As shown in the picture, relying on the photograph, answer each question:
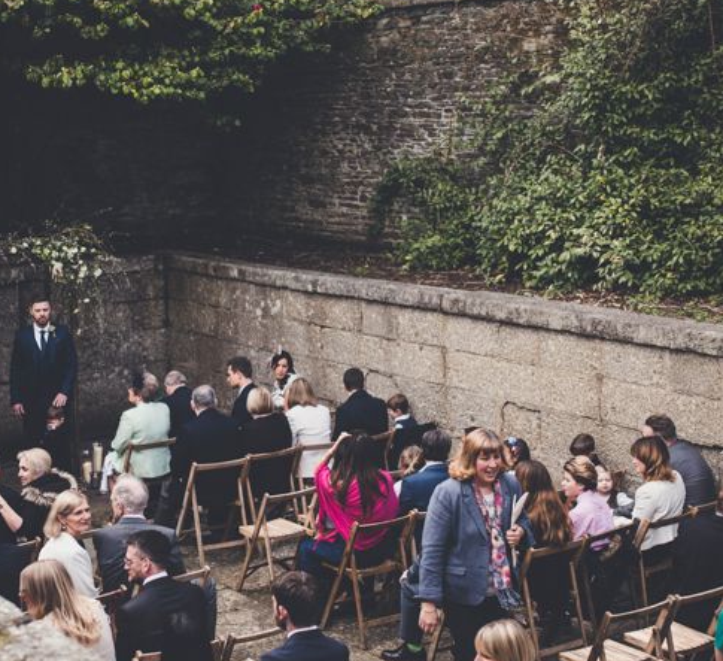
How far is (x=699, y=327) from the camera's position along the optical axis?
8.88 meters

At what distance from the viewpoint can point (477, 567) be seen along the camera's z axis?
6.33 metres

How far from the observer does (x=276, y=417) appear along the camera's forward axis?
9.53m

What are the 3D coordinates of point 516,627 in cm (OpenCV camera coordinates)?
(63, 120, 494)

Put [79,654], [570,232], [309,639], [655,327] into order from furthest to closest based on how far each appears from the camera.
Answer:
[570,232], [655,327], [309,639], [79,654]

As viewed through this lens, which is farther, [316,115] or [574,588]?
[316,115]

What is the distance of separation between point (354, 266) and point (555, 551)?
6.86 metres

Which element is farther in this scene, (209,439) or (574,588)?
(209,439)

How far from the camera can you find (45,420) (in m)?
11.7

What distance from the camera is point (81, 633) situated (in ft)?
17.7

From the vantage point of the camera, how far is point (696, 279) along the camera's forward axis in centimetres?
1021

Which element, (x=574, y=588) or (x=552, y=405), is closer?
(x=574, y=588)

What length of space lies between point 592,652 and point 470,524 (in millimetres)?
885

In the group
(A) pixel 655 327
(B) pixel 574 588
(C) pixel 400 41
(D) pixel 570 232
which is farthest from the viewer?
(C) pixel 400 41

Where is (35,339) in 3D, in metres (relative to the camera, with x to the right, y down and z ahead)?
(-3.04, 0.08, 11.50)

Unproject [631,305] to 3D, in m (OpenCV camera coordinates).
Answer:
(2.26, -0.21, 10.13)

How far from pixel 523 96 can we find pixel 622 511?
5.26 m

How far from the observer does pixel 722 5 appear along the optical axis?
10.7 metres

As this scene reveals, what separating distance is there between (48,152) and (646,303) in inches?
325

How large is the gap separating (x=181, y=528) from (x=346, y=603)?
2025mm

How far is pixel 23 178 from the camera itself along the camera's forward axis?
1509cm

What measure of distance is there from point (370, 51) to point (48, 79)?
11.9ft

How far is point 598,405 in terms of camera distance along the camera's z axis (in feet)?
31.6
